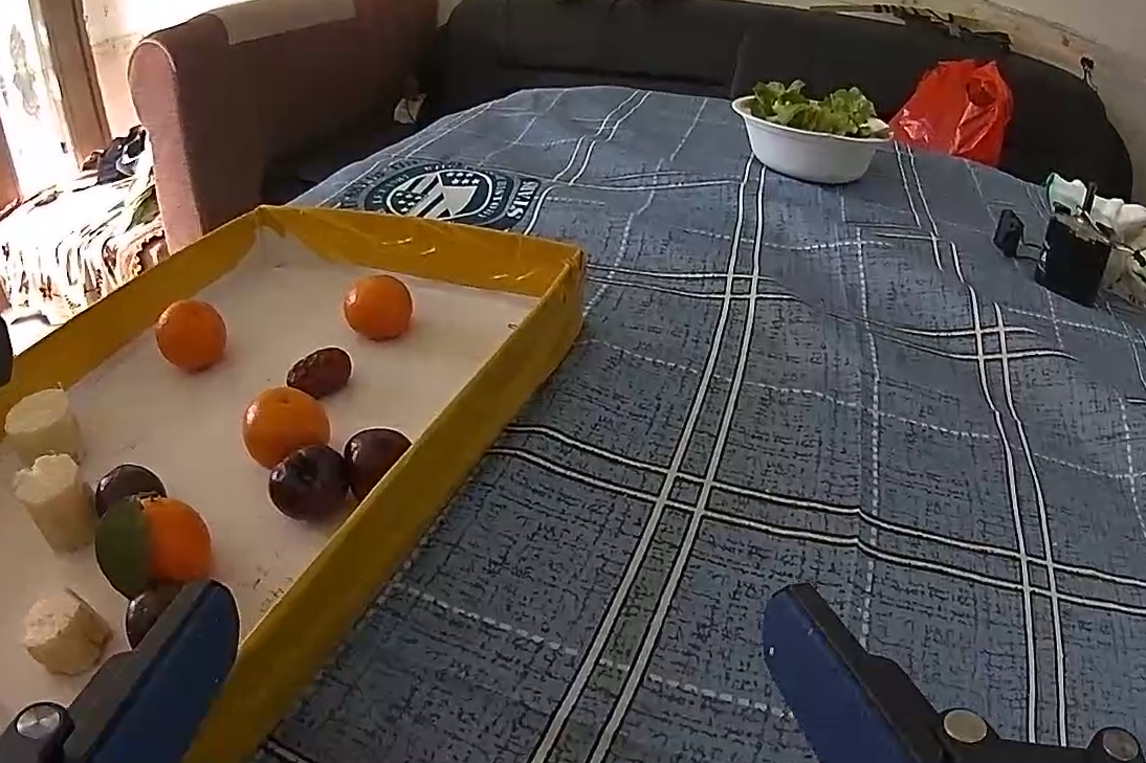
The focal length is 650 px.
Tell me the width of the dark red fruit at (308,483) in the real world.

Approximately 2.9 centimetres

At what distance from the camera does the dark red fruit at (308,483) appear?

Approximately 21.7 centimetres

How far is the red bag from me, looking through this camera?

Approximately 79.5 centimetres

